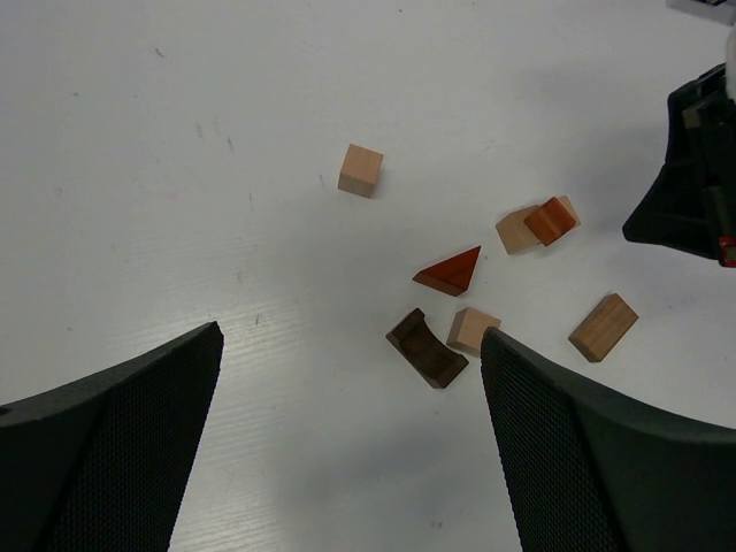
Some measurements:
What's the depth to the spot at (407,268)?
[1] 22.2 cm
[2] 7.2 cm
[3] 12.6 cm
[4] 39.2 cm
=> 4
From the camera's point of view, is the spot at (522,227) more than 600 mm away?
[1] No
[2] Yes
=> 1
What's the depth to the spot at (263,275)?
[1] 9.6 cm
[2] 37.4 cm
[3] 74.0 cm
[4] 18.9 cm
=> 2
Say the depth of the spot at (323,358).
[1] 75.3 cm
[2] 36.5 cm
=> 2
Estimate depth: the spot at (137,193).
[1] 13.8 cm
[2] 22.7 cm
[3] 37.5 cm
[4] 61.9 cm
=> 3
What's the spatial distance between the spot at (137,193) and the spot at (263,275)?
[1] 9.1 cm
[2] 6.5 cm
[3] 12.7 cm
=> 3
